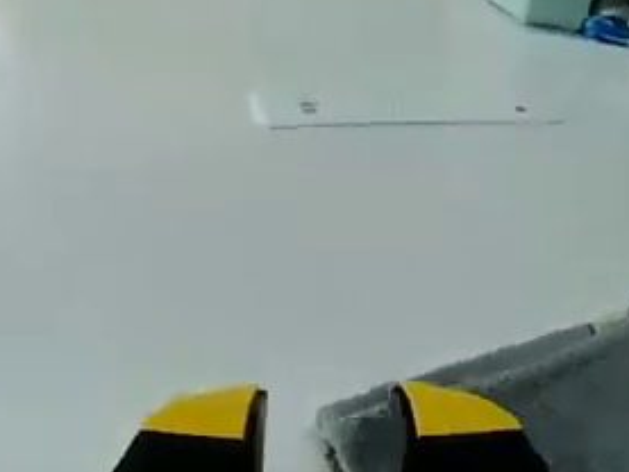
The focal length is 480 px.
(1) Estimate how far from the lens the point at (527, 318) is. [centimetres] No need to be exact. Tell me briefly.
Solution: Depth: 22 cm.
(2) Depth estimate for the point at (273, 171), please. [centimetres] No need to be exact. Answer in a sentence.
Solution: It's roughly 30 cm from the lens.
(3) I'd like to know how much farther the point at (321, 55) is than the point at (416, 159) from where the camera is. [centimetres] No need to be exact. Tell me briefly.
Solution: Around 13 cm, I think.
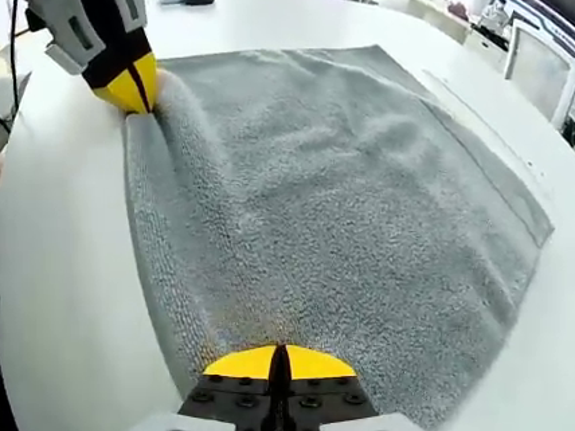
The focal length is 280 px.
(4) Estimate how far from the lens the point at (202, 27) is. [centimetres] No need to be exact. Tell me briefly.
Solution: Depth: 32 cm.
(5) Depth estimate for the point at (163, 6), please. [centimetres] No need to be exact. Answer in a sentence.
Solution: It's roughly 39 cm from the lens.
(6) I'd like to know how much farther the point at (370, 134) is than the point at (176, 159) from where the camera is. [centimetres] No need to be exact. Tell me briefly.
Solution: Around 5 cm, I think.
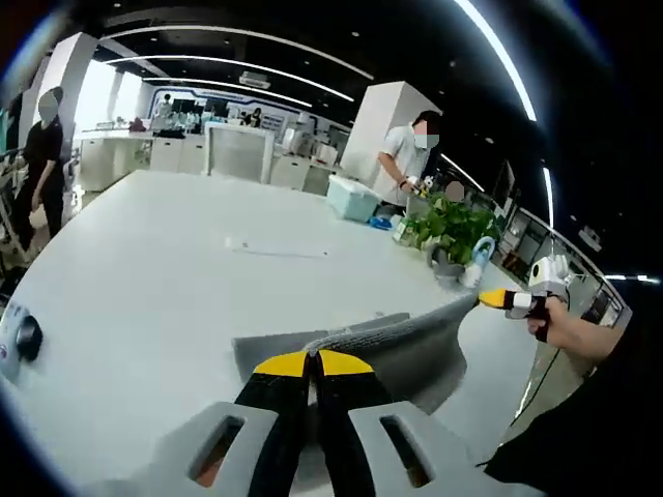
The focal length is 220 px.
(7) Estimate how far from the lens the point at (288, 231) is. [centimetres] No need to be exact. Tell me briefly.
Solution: Depth: 60 cm.
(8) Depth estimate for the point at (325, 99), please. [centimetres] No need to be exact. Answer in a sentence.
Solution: It's roughly 484 cm from the lens.
